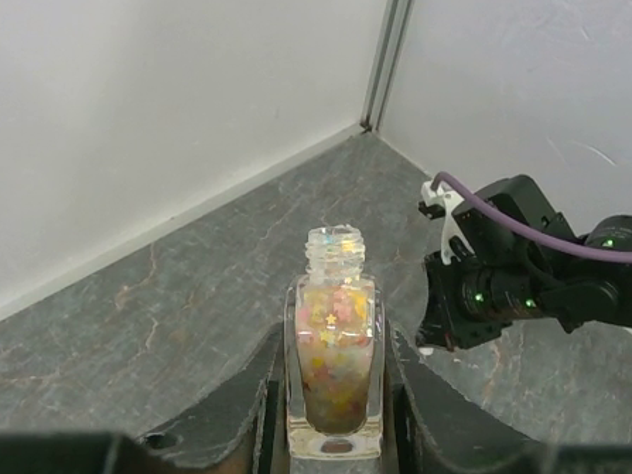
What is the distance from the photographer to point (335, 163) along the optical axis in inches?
35.03

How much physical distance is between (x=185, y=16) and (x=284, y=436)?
57.9 cm

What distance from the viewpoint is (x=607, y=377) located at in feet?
2.250

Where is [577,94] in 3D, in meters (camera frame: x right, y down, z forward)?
(0.340, -0.185, 0.708)

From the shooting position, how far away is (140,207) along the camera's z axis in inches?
28.90

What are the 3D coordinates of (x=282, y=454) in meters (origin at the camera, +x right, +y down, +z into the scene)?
(-0.007, 0.045, 0.112)

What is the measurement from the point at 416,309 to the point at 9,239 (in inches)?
19.13

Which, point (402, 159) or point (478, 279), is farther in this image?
point (402, 159)

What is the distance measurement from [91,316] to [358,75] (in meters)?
0.539

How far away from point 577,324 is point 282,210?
0.481 m

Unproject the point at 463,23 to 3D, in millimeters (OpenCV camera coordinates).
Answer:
(208, -301, 784)

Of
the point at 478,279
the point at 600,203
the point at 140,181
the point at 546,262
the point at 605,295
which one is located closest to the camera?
the point at 605,295

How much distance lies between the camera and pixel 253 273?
0.726 metres

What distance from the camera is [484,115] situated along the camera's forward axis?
0.825m

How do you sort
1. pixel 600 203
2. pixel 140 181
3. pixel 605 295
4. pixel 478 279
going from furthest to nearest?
pixel 600 203 → pixel 140 181 → pixel 478 279 → pixel 605 295

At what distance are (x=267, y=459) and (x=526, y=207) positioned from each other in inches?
14.61

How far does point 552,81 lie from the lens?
28.58 inches

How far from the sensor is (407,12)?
32.87 inches

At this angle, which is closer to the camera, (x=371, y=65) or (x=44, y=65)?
(x=44, y=65)

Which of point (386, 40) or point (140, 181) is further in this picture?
point (386, 40)

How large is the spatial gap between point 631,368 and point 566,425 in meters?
0.143

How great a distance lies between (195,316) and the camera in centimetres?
67.5

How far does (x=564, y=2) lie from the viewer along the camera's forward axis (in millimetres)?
670
